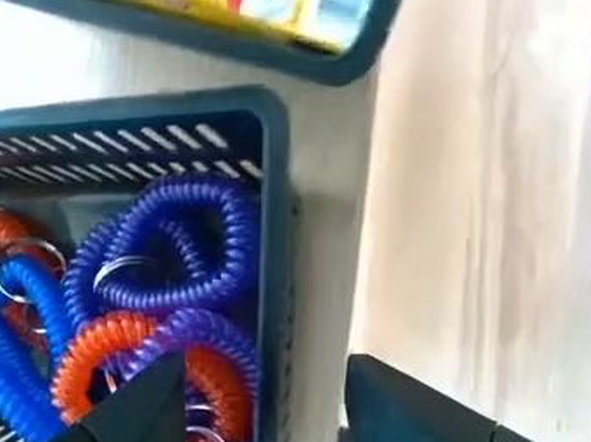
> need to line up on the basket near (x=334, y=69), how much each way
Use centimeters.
About 2 cm to the right and 6 cm up.
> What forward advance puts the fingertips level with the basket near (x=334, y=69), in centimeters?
About 6 cm along the axis.
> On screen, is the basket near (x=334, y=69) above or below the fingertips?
The basket near (x=334, y=69) appears above the fingertips in the frame.
